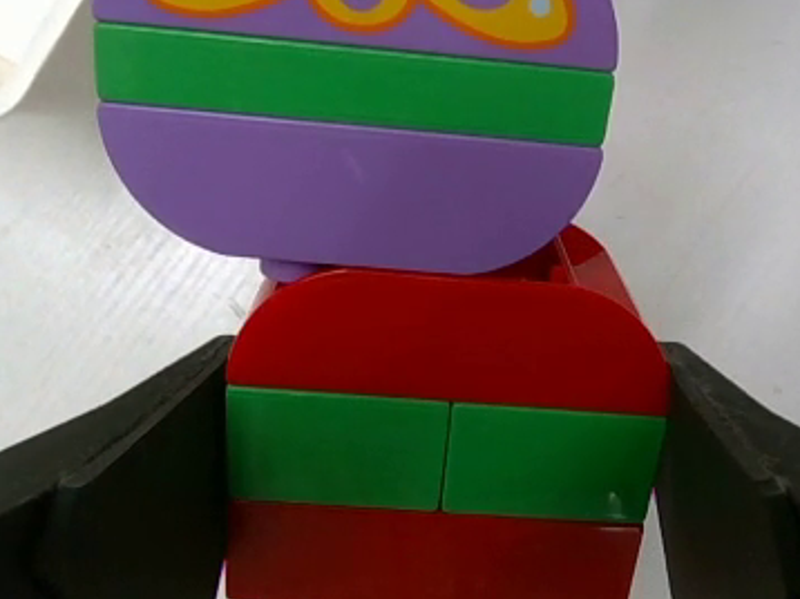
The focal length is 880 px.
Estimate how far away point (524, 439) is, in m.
0.125
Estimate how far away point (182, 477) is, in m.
0.119
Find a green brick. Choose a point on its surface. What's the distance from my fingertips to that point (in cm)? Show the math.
Where the fingertips would meet: pixel (447, 362), depth ≈ 14.9 cm
Green brick: pixel (300, 445), depth ≈ 12.4 cm
Ahead = object depth − fingertip depth = 12.4 − 14.9 = -2.5 cm
Right of the fingertips ≈ -2.0 cm
Down from the fingertips ≈ 0.9 cm
Distance = √(ahead² + right² + down²) = √((-2.5)² + (-2.0)² + 0.9²) = 3.3 cm
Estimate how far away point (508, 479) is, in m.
0.127
